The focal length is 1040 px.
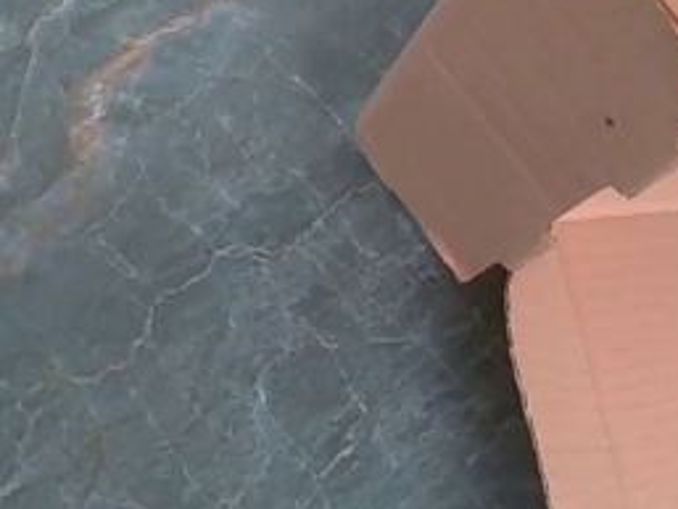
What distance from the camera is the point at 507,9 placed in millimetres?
159

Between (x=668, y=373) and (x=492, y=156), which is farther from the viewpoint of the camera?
(x=668, y=373)

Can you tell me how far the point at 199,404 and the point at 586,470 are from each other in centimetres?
7.6

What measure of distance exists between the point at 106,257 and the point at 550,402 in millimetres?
89

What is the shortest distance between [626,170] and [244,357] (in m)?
0.084

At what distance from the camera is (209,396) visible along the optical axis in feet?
0.652

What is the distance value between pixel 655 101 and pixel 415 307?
3.29 inches

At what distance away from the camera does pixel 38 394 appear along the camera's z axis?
19.1 cm

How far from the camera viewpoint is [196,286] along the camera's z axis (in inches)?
8.10

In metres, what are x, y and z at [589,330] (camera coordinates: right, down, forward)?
(0.054, 0.016, 0.220)

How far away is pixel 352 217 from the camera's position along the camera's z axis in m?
0.220

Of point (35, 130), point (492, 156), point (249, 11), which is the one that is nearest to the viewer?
point (492, 156)

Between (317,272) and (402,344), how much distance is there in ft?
0.074

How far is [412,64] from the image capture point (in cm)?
18.7

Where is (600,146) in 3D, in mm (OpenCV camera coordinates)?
(41, -17, 159)

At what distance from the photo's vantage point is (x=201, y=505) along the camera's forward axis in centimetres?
19.1

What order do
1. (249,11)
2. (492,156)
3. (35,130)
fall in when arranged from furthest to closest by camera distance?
(249,11) → (35,130) → (492,156)

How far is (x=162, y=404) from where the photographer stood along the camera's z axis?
196 mm

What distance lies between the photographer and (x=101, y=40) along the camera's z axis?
0.719 ft

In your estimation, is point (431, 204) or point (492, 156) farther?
point (431, 204)

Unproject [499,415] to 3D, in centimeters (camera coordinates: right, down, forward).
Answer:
(3.3, 3.3, 21.3)

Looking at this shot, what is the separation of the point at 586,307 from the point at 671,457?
0.037 metres
